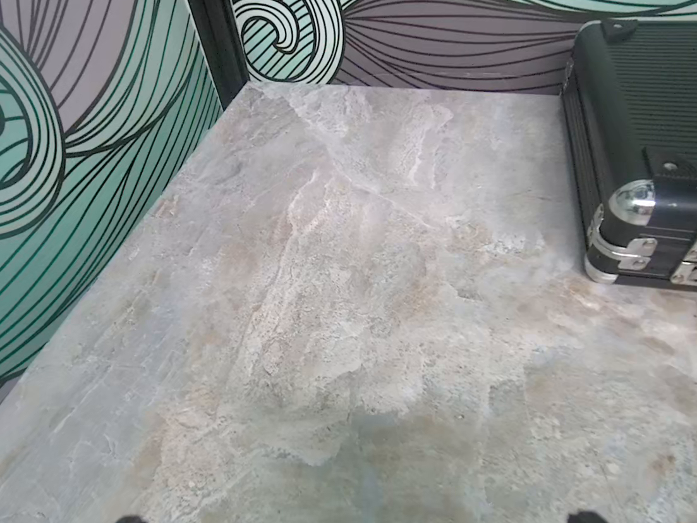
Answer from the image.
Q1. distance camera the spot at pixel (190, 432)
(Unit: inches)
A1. About 8.9 in.

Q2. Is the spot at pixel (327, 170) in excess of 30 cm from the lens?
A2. yep

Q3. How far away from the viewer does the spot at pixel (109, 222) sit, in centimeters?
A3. It's about 36.1 cm away.

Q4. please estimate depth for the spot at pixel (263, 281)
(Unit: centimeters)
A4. Around 28.9 cm.

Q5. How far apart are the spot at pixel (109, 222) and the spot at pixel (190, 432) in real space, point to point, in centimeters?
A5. Roughly 21.2 cm.

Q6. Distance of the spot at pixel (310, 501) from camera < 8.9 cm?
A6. nope

